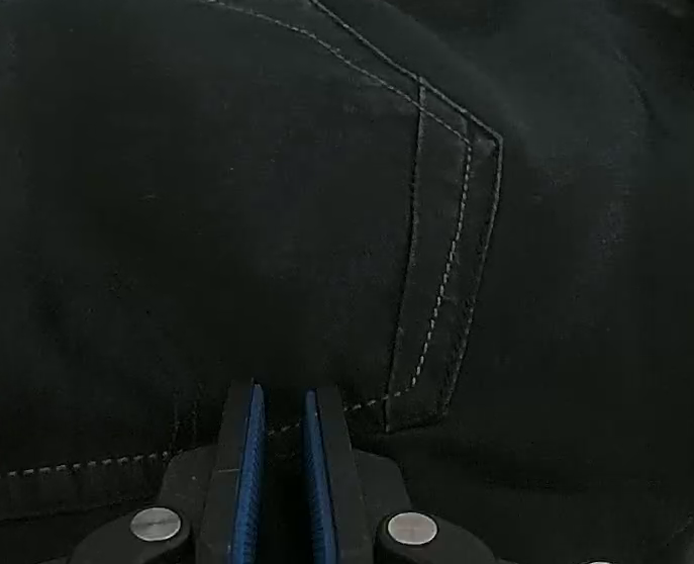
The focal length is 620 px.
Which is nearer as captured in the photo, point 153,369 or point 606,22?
point 153,369

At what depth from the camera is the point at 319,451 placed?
0.343ft

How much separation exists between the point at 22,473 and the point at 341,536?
0.064m

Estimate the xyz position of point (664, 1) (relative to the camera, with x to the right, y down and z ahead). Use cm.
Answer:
(12.6, -10.5, 20.6)

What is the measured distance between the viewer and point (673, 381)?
15.1 centimetres

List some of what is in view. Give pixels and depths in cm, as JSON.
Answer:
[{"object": "black pants", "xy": [149, 161], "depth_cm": 12.6}]

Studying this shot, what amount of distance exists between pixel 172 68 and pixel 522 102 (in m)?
0.092

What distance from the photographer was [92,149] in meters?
0.124

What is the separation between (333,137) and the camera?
0.140 m

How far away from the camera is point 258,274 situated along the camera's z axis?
12.9cm

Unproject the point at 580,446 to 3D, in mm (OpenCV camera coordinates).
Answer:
(57, 40, 142)

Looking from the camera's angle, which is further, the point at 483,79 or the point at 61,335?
the point at 483,79

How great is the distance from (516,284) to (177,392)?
0.081 metres

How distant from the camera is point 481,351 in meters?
0.142

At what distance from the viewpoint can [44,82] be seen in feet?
0.405

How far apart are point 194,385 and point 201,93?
6.3 cm

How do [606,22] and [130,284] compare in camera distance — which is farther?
[606,22]

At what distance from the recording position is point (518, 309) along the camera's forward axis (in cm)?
14.6
